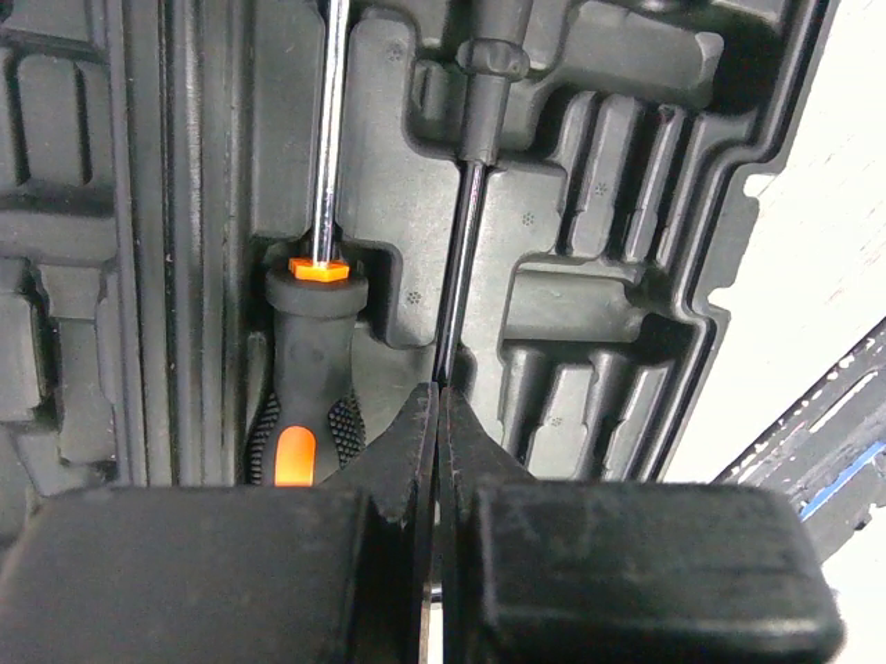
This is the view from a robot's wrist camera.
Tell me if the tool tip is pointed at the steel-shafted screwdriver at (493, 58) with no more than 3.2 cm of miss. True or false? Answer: false
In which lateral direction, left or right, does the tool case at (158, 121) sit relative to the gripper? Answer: left
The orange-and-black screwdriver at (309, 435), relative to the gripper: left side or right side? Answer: left
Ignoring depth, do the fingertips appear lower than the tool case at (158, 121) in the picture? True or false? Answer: true
